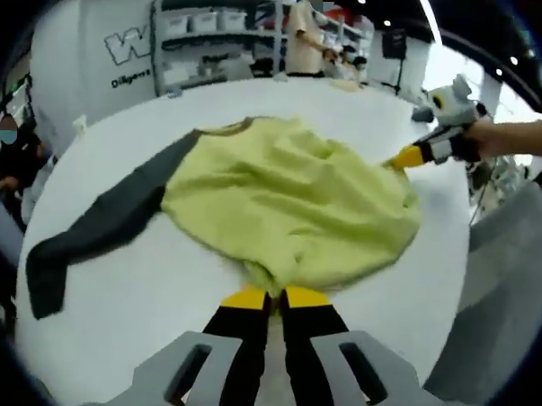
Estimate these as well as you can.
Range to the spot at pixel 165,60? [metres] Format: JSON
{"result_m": 1.662}

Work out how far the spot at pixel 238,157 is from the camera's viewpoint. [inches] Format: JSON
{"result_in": 9.4}

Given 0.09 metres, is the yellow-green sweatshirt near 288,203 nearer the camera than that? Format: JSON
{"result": false}

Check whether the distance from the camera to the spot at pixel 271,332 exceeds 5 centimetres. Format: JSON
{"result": true}

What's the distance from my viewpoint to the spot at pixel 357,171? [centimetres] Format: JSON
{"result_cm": 20.8}

